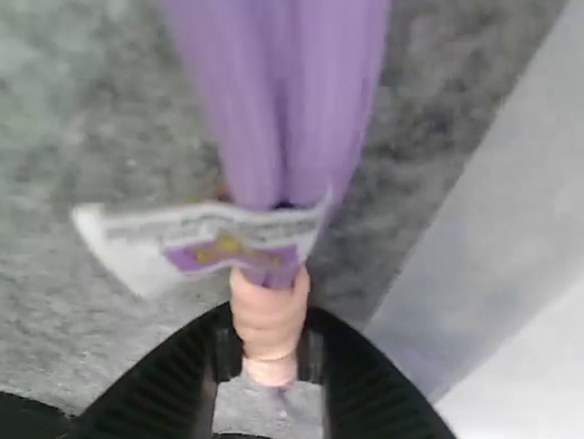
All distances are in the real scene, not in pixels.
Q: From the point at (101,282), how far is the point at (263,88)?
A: It's about 2.8 inches.
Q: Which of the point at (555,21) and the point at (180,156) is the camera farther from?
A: The point at (180,156) is the more distant one.
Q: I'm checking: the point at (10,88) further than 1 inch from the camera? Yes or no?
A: Yes
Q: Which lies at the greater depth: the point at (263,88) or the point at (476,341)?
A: The point at (476,341) is deeper.
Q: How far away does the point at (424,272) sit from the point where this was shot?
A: Its depth is about 4.2 inches.
